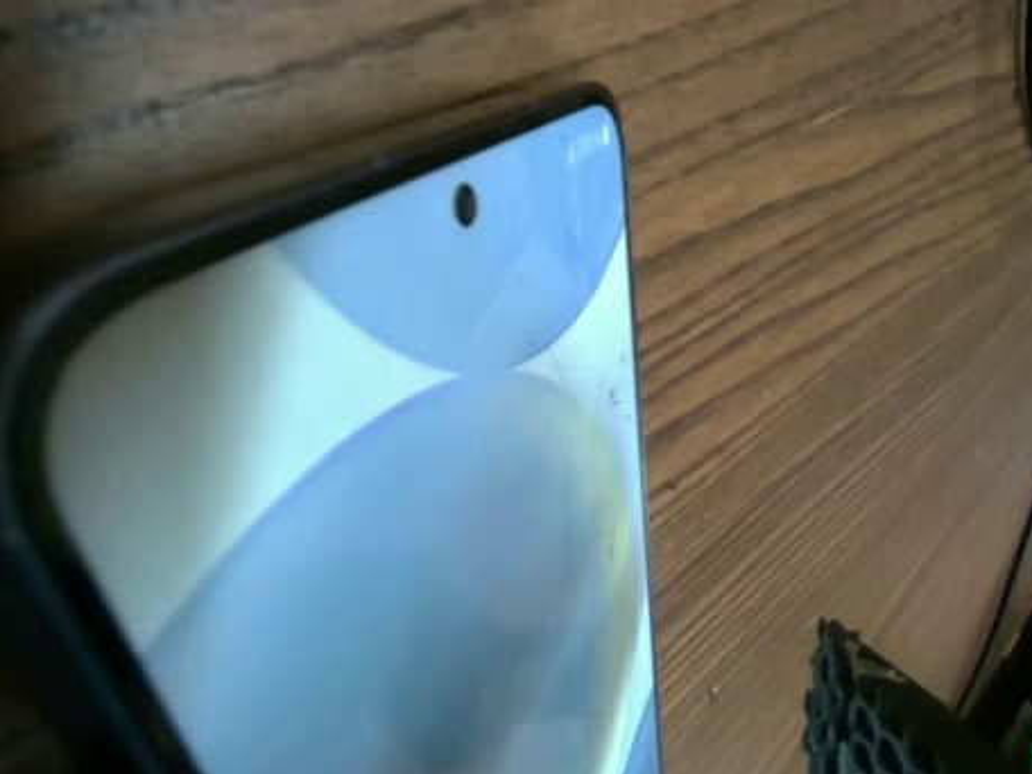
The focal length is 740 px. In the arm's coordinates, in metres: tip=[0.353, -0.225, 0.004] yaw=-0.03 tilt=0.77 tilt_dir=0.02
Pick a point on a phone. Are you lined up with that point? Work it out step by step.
Phone: pixel (299, 478)
Where the gripper would land if lowered vertically: (539, 616)
Gap right in the image ≈ -0.030 m
Gap up in the image ≈ 0.035 m
Image right, in the arm's axes = (cos(yaw), sin(yaw)) = (cos(-0.03), sin(-0.03)) = (1.000, -0.030)
Image up, in the arm's axes = (-sin(yaw), cos(yaw)) = (0.030, 1.000)
Move = gap right * image right + gap up * image up = -0.030 * (1.000, -0.030) + 0.035 * (0.030, 1.000) = (-0.029, 0.036) m
Target = tip + move = (0.353, -0.225) + (-0.029, 0.036) = (0.324, -0.189) m
Distance to move = sqrt((-0.029)^2 + 0.036^2) = 0.046 m
Lined up (within 0.02 m)? 0.046 >= 0.02, so no
